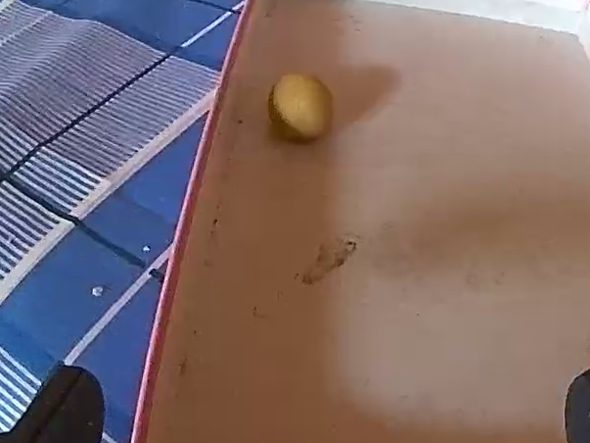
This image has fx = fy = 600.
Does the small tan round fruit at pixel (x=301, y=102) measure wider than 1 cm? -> Yes
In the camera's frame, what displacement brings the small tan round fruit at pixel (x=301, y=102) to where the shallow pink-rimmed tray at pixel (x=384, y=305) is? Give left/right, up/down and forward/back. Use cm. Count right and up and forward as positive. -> (+2.7, -6.9, -3.4)
